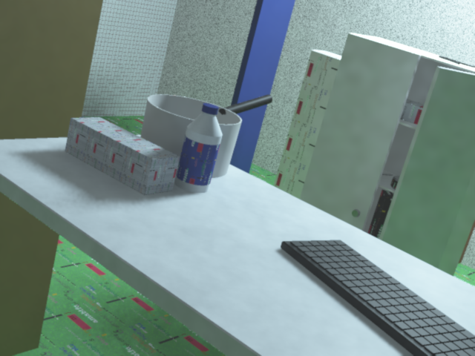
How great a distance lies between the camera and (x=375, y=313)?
968mm

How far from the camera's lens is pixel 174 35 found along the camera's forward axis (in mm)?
4939

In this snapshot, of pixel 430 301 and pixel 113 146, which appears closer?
pixel 430 301

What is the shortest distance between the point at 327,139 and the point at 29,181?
1387mm

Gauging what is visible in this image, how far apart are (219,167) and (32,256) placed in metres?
0.788

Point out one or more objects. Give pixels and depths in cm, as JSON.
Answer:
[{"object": "box", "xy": [122, 155], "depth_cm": 124.2}]

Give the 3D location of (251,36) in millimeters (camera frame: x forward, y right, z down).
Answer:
(3358, 66, -684)

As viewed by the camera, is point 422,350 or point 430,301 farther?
point 430,301

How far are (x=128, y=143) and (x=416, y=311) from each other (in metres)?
0.578

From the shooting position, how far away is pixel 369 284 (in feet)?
3.445

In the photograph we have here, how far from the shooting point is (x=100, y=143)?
1274 mm

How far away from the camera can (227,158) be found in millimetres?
1424

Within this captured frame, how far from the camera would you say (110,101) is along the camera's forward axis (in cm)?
478.2

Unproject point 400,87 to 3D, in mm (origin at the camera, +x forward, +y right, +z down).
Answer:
(2184, 512, -286)

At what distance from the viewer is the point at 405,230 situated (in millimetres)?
2034

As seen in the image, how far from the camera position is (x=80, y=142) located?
1307 millimetres

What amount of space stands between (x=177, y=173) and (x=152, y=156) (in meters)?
0.102

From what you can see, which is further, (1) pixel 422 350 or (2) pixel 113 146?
(2) pixel 113 146
